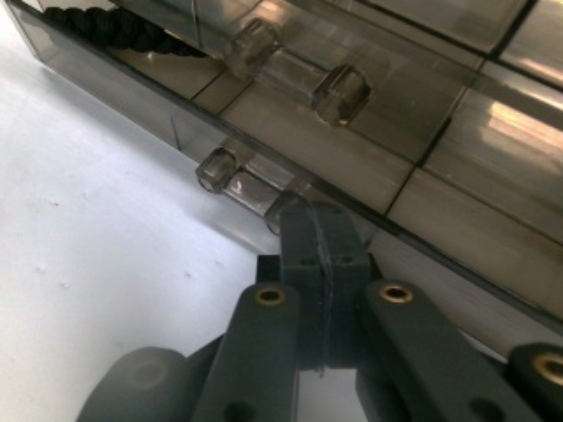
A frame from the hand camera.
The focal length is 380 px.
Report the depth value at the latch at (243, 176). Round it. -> around 10 cm
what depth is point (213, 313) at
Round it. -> around 11 cm
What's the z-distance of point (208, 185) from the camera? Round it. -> around 10 cm
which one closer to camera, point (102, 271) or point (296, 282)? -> point (296, 282)
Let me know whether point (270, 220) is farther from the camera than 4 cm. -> yes
